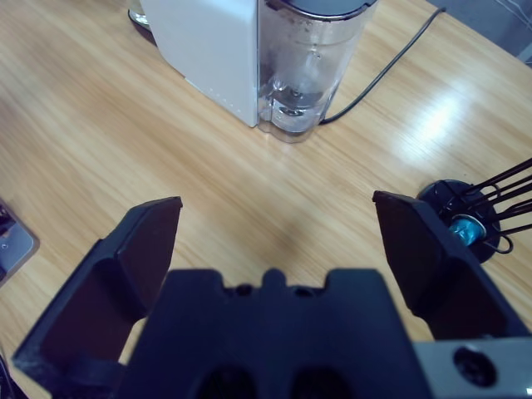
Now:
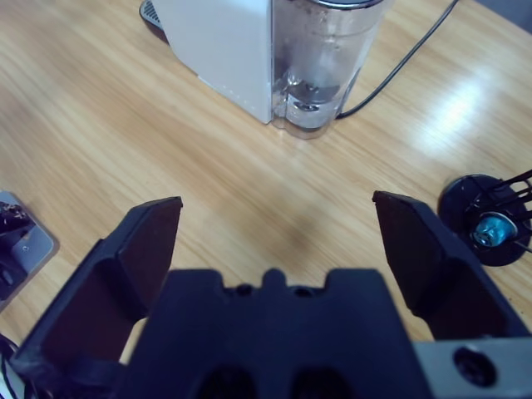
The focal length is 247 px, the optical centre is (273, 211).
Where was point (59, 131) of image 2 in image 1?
[42, 129]
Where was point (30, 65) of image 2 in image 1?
[14, 62]
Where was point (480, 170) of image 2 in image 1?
[453, 176]
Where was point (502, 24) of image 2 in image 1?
[477, 39]
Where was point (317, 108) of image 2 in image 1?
[301, 113]
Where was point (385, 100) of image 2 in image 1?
[365, 108]
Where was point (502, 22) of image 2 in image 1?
[478, 37]
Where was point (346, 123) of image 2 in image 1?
[328, 129]
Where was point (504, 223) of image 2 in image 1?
[474, 224]
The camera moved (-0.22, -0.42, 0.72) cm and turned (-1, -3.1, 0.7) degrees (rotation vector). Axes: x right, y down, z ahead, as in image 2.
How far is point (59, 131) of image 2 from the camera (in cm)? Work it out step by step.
Match in image 1: (42, 129)
Lens distortion: too large to triangulate
Depth ≈ 31.9 cm
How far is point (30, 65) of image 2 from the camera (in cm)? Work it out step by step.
Match in image 1: (14, 62)
Lens distortion: too large to triangulate
Depth ≈ 35.0 cm
